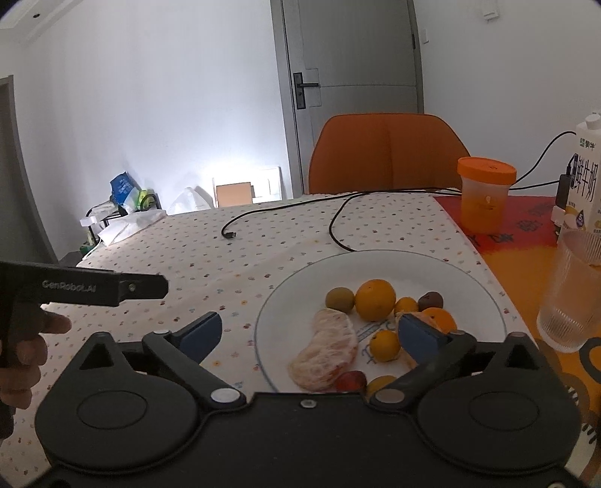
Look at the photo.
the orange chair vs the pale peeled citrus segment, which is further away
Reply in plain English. The orange chair is further.
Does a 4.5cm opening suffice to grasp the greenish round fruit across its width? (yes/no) yes
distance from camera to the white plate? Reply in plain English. Its depth is about 23cm.
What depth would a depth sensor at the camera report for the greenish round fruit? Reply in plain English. About 26cm.
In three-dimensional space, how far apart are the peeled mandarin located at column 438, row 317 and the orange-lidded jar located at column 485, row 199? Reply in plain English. Looks like 26cm.
